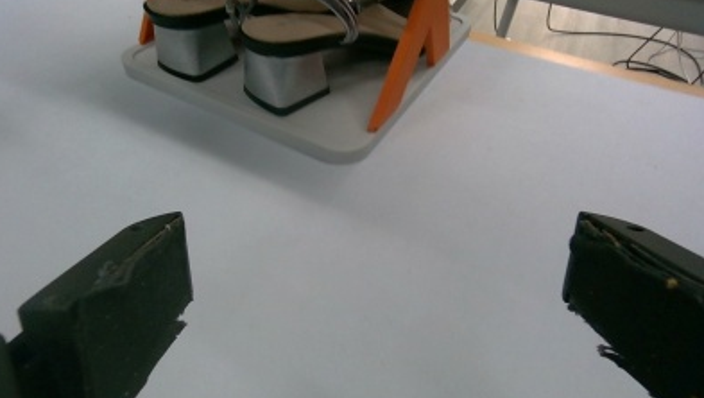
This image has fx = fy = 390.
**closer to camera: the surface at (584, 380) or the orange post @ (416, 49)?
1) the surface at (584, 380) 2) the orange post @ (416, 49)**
1

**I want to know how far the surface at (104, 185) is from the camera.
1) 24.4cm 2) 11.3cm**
1

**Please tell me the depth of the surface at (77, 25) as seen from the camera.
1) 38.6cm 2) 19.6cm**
1

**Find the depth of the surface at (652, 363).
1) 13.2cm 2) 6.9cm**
2

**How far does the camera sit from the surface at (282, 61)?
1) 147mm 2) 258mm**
2

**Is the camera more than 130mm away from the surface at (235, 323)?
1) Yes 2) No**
1

